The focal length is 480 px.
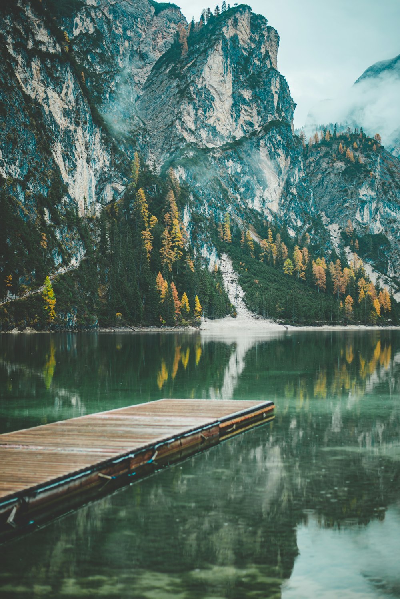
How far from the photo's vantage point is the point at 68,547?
9.72 metres

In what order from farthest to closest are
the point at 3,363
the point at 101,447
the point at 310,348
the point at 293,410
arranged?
the point at 310,348 → the point at 3,363 → the point at 293,410 → the point at 101,447

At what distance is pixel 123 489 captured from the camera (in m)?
12.9

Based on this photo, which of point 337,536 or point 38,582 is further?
point 337,536

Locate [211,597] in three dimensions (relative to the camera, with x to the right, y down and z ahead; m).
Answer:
(0.20, 4.97, 7.96)

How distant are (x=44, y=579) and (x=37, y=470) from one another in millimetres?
3975

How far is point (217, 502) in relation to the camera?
12023mm

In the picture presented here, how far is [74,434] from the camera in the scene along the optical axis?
16266 millimetres

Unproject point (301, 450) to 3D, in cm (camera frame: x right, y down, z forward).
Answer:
(359, 531, 1684)

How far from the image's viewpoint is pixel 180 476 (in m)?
14.1

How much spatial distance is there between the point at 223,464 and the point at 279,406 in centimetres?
1018

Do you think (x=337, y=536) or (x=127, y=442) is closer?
(x=337, y=536)

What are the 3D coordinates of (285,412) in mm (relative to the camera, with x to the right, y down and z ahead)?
(4207, 5521, 23422)

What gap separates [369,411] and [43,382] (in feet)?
67.6

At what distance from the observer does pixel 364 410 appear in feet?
78.2

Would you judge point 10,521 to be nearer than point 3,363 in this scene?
Yes

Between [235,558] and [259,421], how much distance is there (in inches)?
484

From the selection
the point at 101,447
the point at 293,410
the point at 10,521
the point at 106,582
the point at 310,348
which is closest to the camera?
the point at 106,582

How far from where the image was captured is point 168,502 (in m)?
12.0

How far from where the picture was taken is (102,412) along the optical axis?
20.1m

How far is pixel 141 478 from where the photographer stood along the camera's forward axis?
13.9 metres

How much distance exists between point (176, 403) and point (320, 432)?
22.6 ft

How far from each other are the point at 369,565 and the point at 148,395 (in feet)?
63.0
